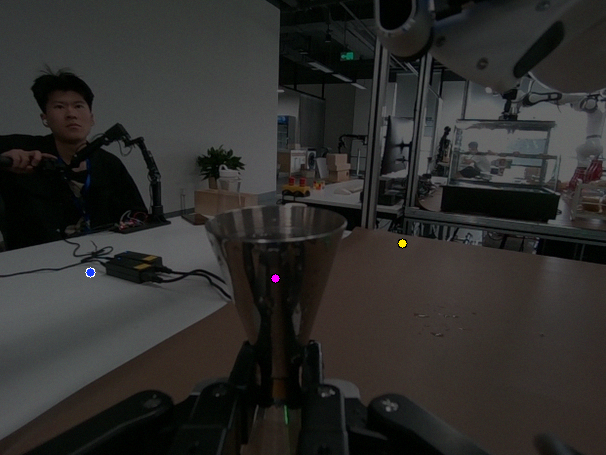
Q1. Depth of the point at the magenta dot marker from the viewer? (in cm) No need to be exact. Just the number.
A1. 11

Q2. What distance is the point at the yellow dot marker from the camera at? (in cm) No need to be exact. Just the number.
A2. 118

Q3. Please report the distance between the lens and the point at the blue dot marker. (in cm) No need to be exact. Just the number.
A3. 84

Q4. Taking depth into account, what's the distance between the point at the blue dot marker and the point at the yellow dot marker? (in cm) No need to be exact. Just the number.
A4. 86

